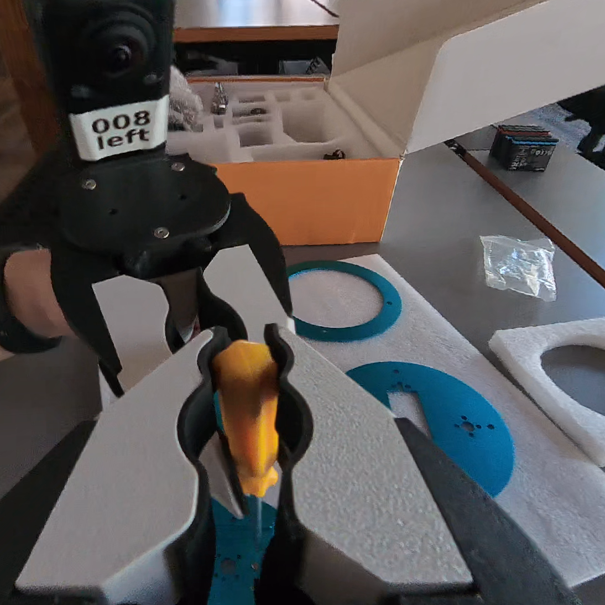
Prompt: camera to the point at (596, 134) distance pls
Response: 2159 mm

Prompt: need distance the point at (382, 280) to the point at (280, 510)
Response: 366 mm

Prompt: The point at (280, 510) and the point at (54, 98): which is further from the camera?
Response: The point at (54, 98)

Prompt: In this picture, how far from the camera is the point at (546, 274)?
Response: 437 mm

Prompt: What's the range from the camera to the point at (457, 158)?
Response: 716 mm

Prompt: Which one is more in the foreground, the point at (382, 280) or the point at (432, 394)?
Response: The point at (432, 394)

